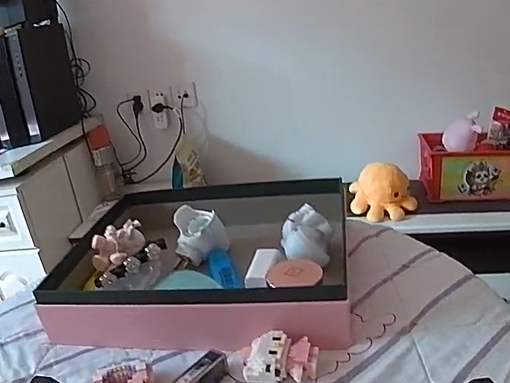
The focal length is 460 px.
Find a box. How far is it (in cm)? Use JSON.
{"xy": [99, 318], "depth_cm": 37.7}
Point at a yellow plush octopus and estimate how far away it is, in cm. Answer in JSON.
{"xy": [381, 187], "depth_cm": 122.3}
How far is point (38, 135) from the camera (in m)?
1.262
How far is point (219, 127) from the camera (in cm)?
150.2
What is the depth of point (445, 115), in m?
1.364
